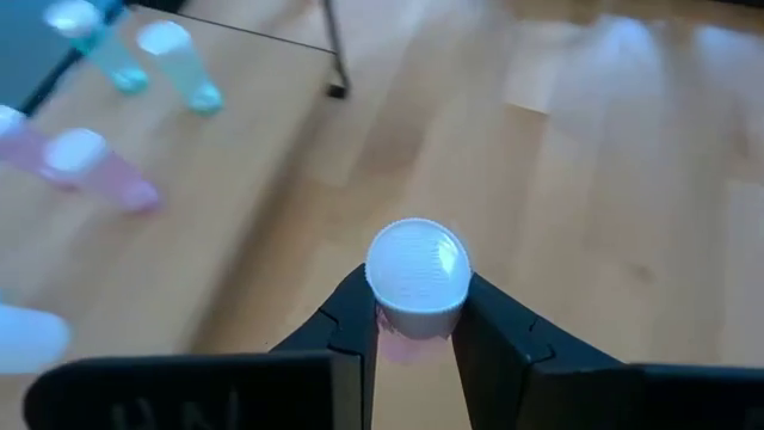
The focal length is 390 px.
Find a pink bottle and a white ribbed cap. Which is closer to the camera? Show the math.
Pink bottle: pixel (84, 161), depth ≈ 20.2 cm
White ribbed cap: pixel (418, 260), depth ≈ 9.1 cm
Comparison: 9.1 < 20.2
Answer: white ribbed cap
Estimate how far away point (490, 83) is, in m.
0.35
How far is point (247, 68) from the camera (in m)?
0.30
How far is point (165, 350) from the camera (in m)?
0.22
